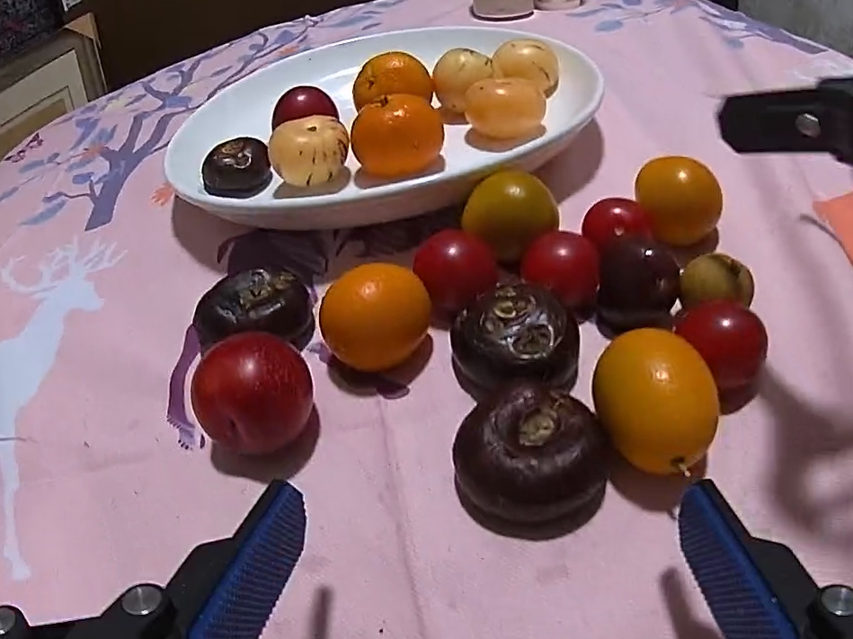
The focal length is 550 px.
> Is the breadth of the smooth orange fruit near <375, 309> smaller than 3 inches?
yes
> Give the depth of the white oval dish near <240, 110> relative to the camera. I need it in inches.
about 12.9 inches
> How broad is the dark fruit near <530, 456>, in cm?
about 4.1 centimetres
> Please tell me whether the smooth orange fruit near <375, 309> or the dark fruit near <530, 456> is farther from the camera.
the smooth orange fruit
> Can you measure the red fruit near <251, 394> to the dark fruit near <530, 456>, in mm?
about 81 millimetres
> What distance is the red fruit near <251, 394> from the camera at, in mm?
about 149 millimetres
